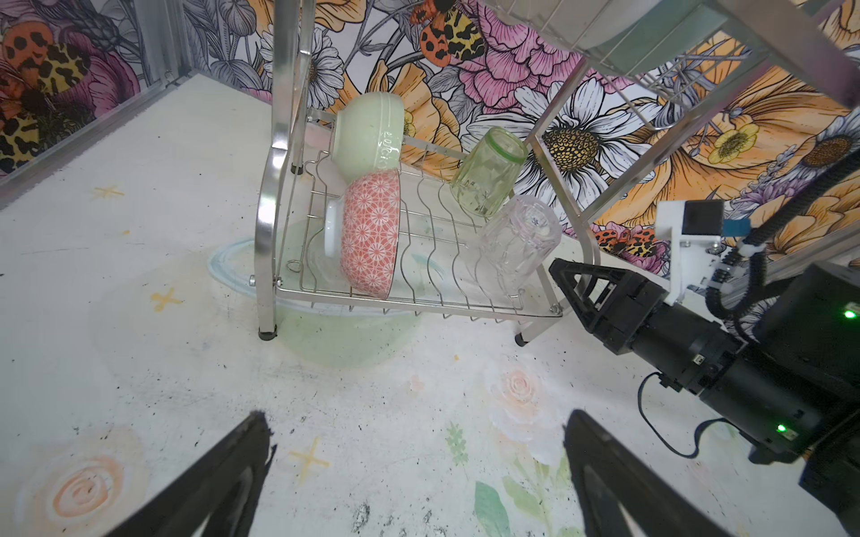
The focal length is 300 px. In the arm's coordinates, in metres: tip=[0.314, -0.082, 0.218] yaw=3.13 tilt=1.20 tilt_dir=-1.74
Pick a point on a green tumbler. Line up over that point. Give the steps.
Green tumbler: pixel (489, 171)
Spot straight below the gripper: (317, 496)
Gap right in the image: about 0.134 m
Gap up in the image: about 0.313 m
Image right, in the arm's axes = (cos(yaw), sin(yaw)) = (cos(3.13), sin(3.13)) = (-1.000, 0.012)
Image up, in the arm's axes = (-sin(yaw), cos(yaw)) = (-0.012, -1.000)
Move = gap right * image right + gap up * image up = 0.134 * (-1.000, 0.012) + 0.313 * (-0.012, -1.000) = (-0.138, -0.311) m
Target = tip + move = (0.314, -0.082) + (-0.138, -0.311) = (0.176, -0.393) m
Distance to move = sqrt((-0.138)^2 + (-0.311)^2) = 0.340 m
Already lined up (within 0.02 m)? 0.340 >= 0.02, so no
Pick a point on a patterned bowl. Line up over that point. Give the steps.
Patterned bowl: pixel (372, 233)
Spot straight below the gripper: (317, 496)
Gap right in the image: about -0.009 m (measured parallel to the ground, though from here the point appears right of the landing spot)
Gap up in the image: about 0.143 m
Image right, in the arm's axes = (cos(yaw), sin(yaw)) = (cos(3.13), sin(3.13)) = (-1.000, 0.012)
Image up, in the arm's axes = (-sin(yaw), cos(yaw)) = (-0.012, -1.000)
Move = gap right * image right + gap up * image up = -0.009 * (-1.000, 0.012) + 0.143 * (-0.012, -1.000) = (0.007, -0.143) m
Target = tip + move = (0.314, -0.082) + (0.007, -0.143) = (0.321, -0.225) m
Distance to move = sqrt(0.007^2 + (-0.143)^2) = 0.143 m
Already lined up (within 0.02 m)? 0.143 >= 0.02, so no
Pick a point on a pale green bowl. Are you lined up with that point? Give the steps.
Pale green bowl: pixel (368, 135)
Spot straight below the gripper: (317, 496)
Gap right in the image: about -0.028 m (measured parallel to the ground, though from here the point appears right of the landing spot)
Gap up in the image: about 0.226 m
Image right, in the arm's axes = (cos(yaw), sin(yaw)) = (cos(3.13), sin(3.13)) = (-1.000, 0.012)
Image up, in the arm's axes = (-sin(yaw), cos(yaw)) = (-0.012, -1.000)
Move = gap right * image right + gap up * image up = -0.028 * (-1.000, 0.012) + 0.226 * (-0.012, -1.000) = (0.025, -0.226) m
Target = tip + move = (0.314, -0.082) + (0.025, -0.226) = (0.339, -0.308) m
Distance to move = sqrt(0.025^2 + (-0.226)^2) = 0.227 m
Lined up (within 0.02 m)? 0.227 >= 0.02, so no
